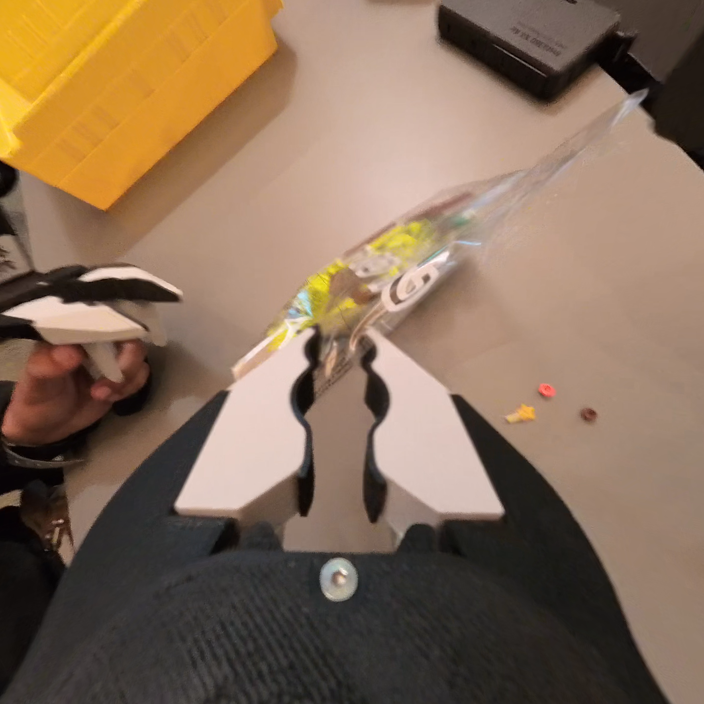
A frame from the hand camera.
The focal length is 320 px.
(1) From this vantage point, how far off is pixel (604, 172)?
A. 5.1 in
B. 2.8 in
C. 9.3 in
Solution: C.
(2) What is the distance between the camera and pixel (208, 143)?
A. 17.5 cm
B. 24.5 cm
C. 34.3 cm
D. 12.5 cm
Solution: C.
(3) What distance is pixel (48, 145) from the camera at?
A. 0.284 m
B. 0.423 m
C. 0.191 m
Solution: A.
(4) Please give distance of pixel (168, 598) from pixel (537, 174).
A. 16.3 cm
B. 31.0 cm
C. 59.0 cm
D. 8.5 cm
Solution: B.
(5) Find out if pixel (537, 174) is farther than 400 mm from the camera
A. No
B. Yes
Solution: A.
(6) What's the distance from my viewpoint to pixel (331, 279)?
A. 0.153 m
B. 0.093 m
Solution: A.
